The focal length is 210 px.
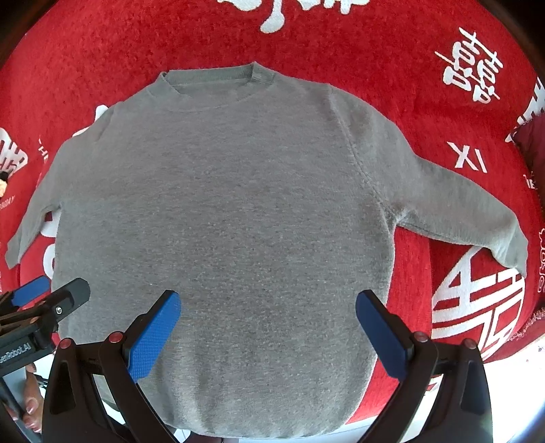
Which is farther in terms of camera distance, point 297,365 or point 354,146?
point 354,146

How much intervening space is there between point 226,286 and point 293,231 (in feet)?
0.24

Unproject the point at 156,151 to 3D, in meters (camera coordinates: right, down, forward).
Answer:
(-0.127, -0.089, 0.202)

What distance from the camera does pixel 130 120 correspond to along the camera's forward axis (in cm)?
21.6

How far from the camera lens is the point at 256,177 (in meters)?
0.19

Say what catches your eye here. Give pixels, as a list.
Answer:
- red patterned blanket (392, 51)
- sleeve cuff (509, 250)

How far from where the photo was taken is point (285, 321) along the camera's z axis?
0.16 m

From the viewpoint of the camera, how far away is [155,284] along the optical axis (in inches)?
6.52

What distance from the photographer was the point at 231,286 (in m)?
0.17

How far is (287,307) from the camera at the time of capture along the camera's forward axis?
0.537 ft

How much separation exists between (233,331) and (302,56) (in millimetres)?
327

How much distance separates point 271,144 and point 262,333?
0.579ft

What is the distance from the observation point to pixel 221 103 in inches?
8.55

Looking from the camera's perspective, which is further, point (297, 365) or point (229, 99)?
point (229, 99)

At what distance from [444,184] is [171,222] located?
33.3cm

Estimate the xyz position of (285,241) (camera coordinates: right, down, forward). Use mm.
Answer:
(14, 9, 176)

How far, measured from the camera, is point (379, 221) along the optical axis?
177mm
